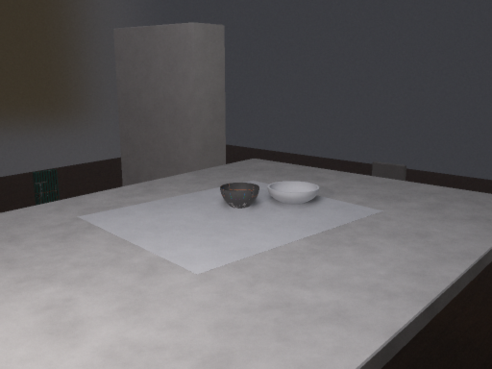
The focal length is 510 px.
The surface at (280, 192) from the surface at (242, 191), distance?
9.0 centimeters.
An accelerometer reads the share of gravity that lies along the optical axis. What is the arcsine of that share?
13°.
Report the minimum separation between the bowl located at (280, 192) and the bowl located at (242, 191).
2.7 centimeters.
